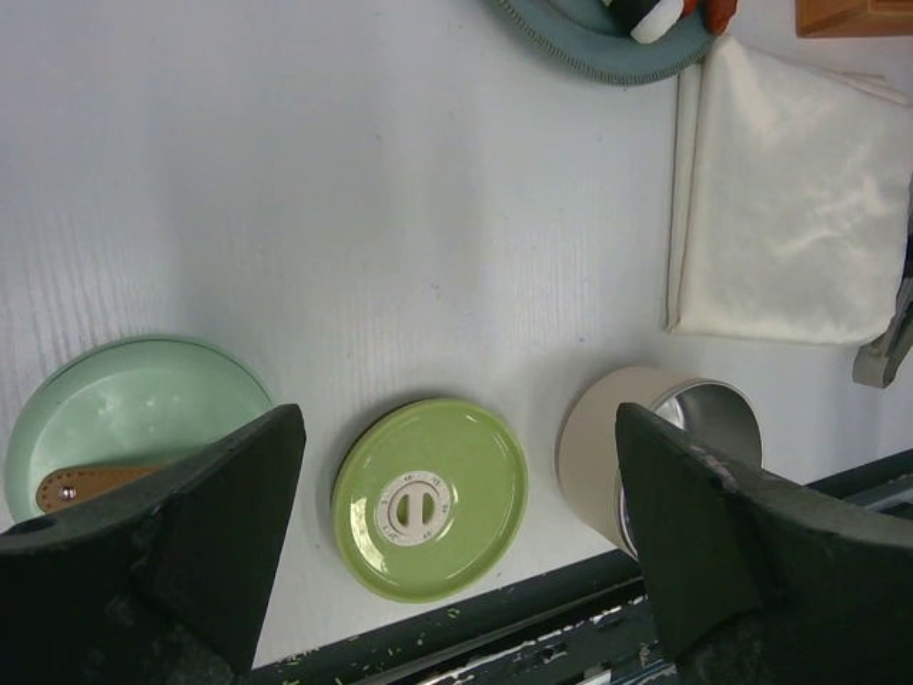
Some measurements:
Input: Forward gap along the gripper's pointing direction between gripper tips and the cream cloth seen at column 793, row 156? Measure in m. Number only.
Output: 0.27
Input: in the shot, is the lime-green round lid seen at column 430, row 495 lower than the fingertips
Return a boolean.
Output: true
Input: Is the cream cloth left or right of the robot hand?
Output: right
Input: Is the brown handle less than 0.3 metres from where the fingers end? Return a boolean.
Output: true
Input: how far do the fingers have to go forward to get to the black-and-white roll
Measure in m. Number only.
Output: 0.24
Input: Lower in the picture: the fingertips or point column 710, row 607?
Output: point column 710, row 607
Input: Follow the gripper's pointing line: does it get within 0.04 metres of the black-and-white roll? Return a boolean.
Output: false
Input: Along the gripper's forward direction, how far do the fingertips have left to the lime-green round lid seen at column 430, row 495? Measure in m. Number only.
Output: 0.05
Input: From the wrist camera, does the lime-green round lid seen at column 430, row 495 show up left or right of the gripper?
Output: left
